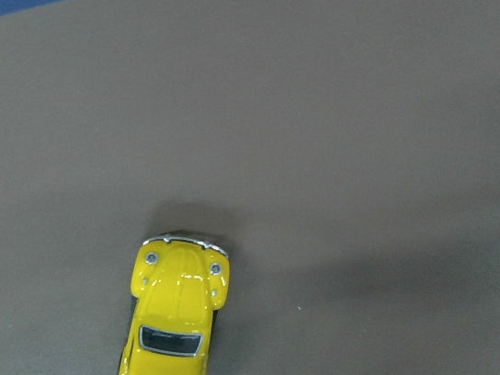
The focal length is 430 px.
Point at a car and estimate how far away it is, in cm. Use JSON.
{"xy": [180, 280], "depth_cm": 20.5}
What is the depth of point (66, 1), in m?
0.185
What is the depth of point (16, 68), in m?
0.195
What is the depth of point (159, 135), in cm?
20.6
